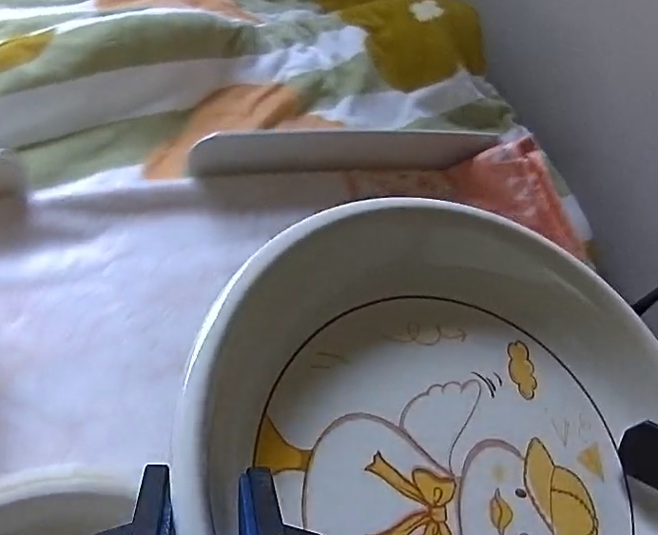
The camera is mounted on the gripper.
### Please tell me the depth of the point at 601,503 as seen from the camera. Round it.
7 in

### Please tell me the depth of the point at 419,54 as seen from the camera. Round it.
33 in

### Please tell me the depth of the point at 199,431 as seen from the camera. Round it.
4 in

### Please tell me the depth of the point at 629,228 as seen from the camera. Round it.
35 in

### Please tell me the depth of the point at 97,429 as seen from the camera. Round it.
10 in

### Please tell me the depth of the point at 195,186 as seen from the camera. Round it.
15 in

